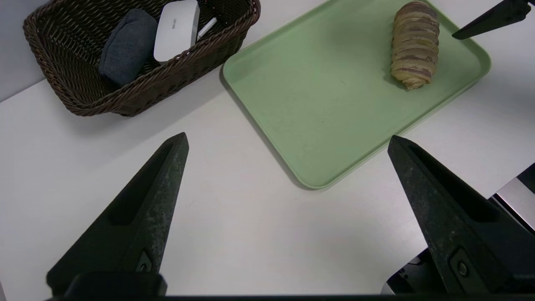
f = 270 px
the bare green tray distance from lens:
433 mm
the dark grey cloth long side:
124 mm
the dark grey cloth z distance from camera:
412 mm
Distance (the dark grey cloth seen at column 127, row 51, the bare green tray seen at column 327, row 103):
323 mm
